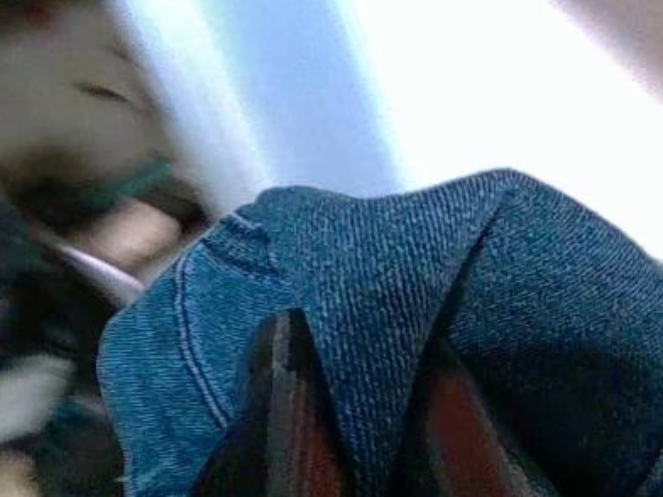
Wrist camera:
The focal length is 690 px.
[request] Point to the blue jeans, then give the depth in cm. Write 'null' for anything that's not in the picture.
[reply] (498,303), 9 centimeters
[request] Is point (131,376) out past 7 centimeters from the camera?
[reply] yes
